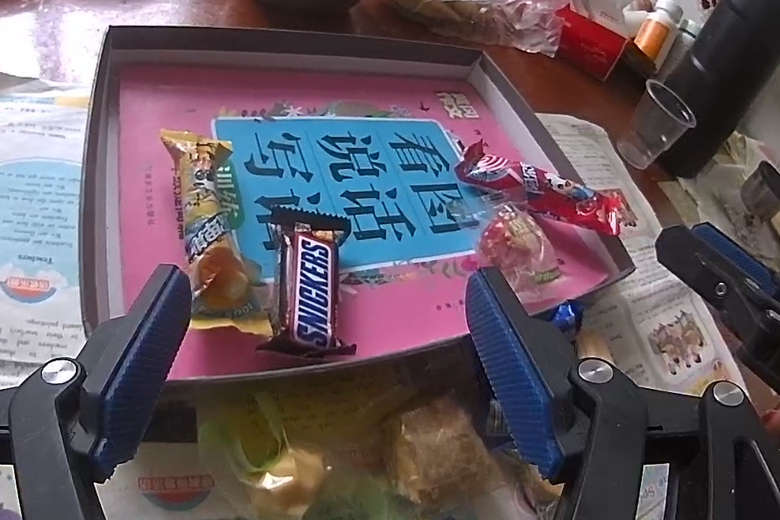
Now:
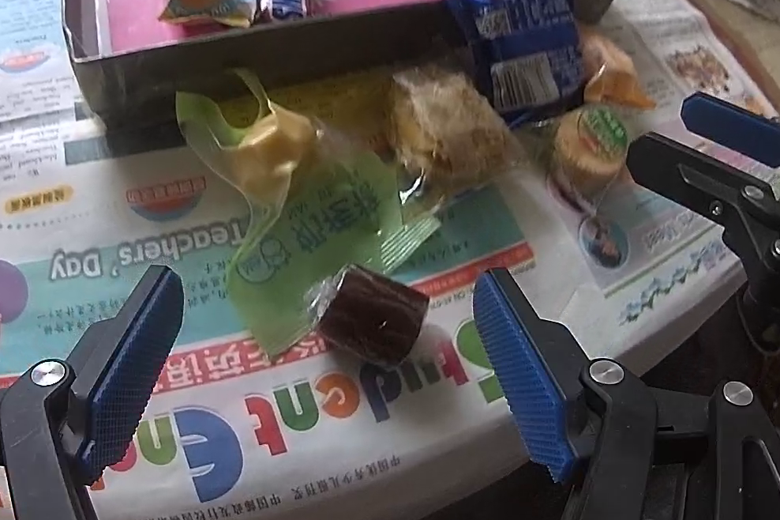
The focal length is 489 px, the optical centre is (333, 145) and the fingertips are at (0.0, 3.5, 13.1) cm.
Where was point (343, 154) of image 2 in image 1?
[346, 486]
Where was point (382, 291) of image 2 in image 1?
out of view
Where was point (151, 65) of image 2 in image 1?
[174, 386]
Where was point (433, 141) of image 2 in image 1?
[428, 484]
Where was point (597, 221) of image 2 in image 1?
out of view
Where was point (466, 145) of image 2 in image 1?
[455, 484]
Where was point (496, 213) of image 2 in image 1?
out of view
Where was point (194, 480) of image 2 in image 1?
out of view
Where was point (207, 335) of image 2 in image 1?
out of view
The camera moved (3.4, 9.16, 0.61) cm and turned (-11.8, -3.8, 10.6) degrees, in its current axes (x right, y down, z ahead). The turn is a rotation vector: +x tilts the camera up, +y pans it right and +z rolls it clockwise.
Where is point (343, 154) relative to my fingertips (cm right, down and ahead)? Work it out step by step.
Same point in image 1: (346, 486)
Lens distortion: too large to triangulate
Depth by eye ≈ 17.6 cm
Right of the camera = (x − centre x) × depth / focal length = (343 − 333) × 17.6 / 489 = 0.4 cm
Down from the camera = (y − centre y) × depth / focal length = (154 − 145) × 17.6 / 489 = 0.3 cm
Offset = (right, down, depth) − fingertips = (0.4, 0.3, 17.6) − (0.0, 3.5, 13.1) = (0.4, -3.2, 4.5) cm
Between the fingers? no
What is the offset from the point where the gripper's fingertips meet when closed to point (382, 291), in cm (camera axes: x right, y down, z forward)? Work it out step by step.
Same point in image 1: out of view, so can't triangulate
Depth by eye ≈ 13.8 cm
Right of the camera ≈ 1.4 cm
Down from the camera ≈ 4.3 cm
Offset = (right, down, depth) − fingertips = (1.4, 4.3, 13.8) − (0.0, 3.5, 13.1) = (1.4, 0.8, 0.7) cm
Between the fingers? yes
